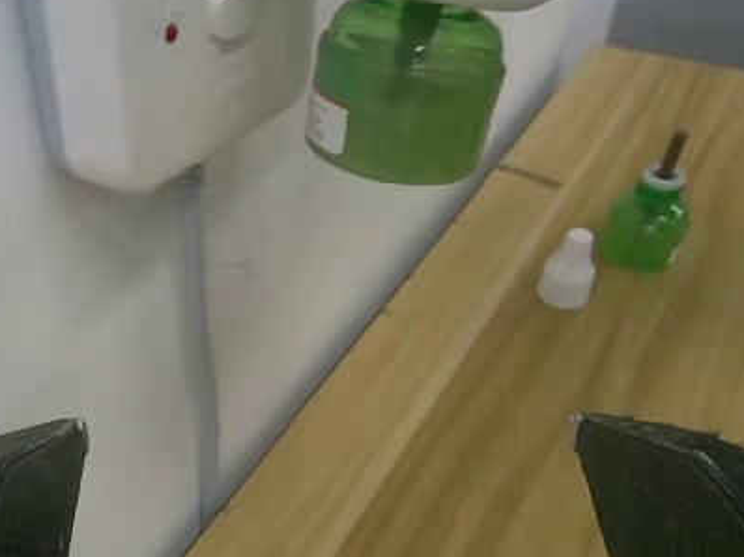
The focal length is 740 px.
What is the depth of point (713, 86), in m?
0.584
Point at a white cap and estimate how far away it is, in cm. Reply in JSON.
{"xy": [569, 270], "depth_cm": 40.3}
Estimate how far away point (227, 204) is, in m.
0.250
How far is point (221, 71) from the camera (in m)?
0.187
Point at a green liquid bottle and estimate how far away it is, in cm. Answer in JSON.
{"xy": [408, 86], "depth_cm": 16.3}
